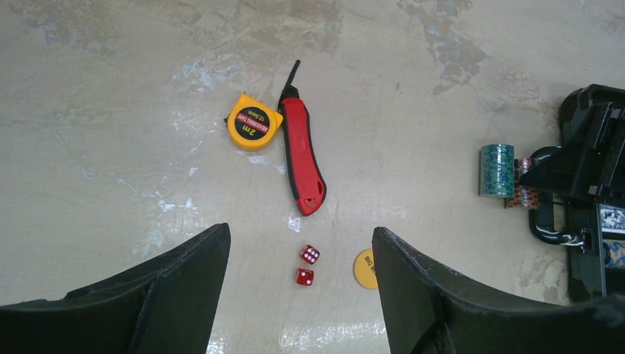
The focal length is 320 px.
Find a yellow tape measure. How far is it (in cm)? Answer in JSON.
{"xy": [254, 121], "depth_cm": 36.9}
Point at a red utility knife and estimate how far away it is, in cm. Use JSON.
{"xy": [306, 182], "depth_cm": 37.1}
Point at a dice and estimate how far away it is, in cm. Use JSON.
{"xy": [304, 273], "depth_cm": 36.4}
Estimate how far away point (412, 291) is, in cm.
8.9
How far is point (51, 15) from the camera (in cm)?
35.9
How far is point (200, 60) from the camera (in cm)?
38.7
